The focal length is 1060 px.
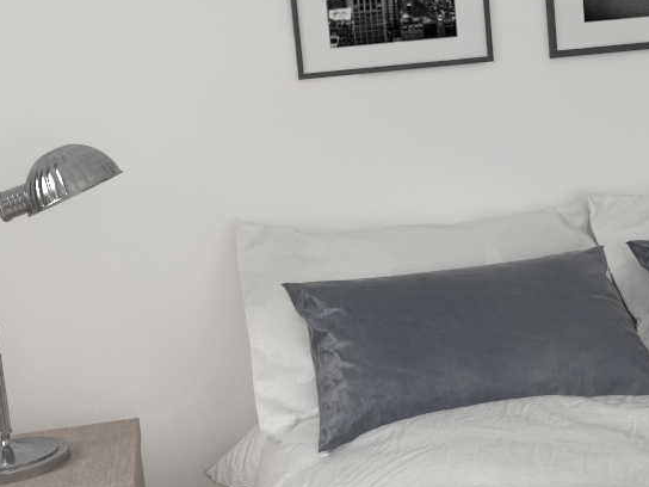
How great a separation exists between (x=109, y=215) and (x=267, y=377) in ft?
2.21

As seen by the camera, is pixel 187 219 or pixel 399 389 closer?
pixel 399 389

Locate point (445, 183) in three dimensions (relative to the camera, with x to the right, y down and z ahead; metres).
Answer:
(0.34, -0.17, 2.96)

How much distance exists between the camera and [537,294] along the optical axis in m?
2.45

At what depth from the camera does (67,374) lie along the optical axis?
284 cm

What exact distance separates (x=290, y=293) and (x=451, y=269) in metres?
0.40

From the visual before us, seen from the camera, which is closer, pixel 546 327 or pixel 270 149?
pixel 546 327

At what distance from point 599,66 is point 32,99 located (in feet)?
5.11

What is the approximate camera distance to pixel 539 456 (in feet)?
6.77

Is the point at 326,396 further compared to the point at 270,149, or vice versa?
the point at 270,149

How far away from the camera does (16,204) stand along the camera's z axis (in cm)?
228

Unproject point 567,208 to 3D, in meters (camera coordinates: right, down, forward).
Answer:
(0.67, -0.10, 2.92)

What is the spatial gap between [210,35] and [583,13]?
104 cm

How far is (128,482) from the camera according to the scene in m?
2.17

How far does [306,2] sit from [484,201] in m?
0.74

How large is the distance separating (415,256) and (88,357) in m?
0.93

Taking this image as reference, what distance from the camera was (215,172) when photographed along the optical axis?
2854mm

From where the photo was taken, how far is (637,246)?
8.84 feet

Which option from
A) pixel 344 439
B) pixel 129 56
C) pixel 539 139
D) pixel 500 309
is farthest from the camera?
pixel 539 139

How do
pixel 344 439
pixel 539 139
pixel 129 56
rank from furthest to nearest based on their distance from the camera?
pixel 539 139, pixel 129 56, pixel 344 439

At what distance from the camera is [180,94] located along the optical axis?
2820mm

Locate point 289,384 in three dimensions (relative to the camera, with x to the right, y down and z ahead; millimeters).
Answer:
(-82, 331, 2469)

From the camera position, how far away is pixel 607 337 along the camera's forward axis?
2382 mm
